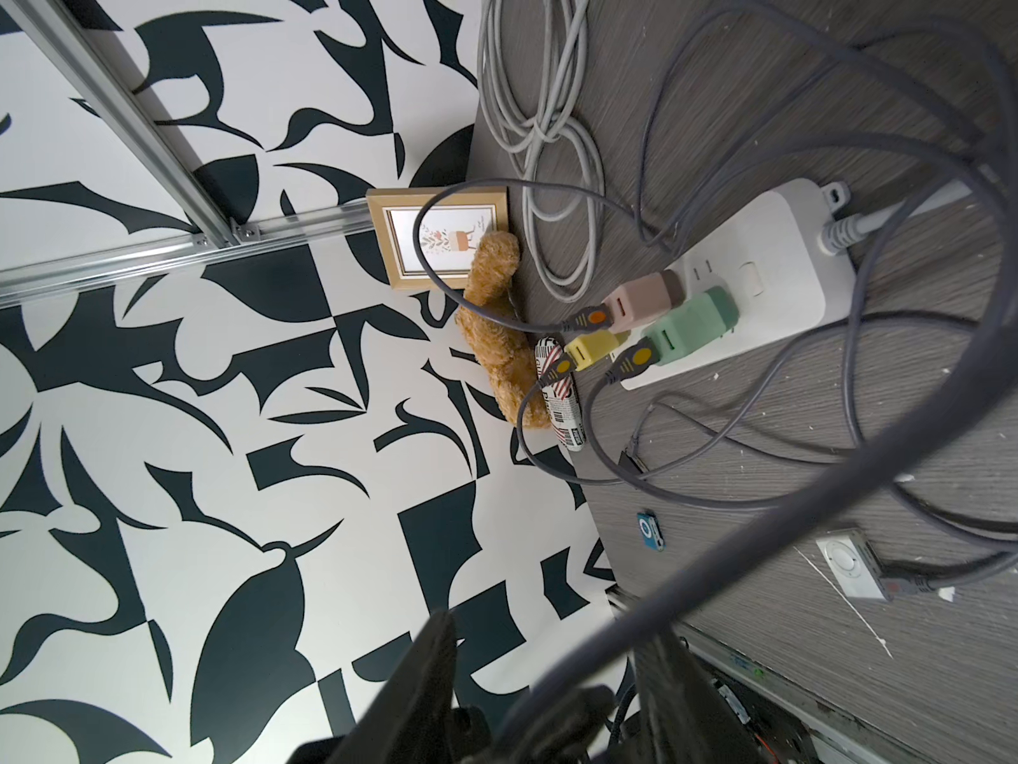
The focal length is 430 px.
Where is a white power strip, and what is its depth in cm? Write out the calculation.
Position in the image: (759, 256)
Endpoints: (714, 230), (755, 347)
Span in the image = sqrt((755 - 714)^2 + (347 - 230)^2) = 124 px
Actual span ≈ 7.2 cm
Distance = focal length * actual span / span in the image = 430 * 7.2 / 124 = 25.0 cm
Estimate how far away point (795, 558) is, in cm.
32.7
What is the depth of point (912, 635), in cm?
25.9
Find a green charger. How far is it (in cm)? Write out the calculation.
Position in the image: (704, 319)
Endpoints: (654, 346), (733, 301)
Span in the image = sqrt((733 - 654)^2 + (346 - 301)^2) = 91 px
Actual span ≈ 5.4 cm
Distance = focal length * actual span / span in the image = 430 * 5.4 / 91 = 25.5 cm
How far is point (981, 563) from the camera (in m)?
0.213
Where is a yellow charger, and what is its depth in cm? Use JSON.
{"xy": [589, 348], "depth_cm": 36.7}
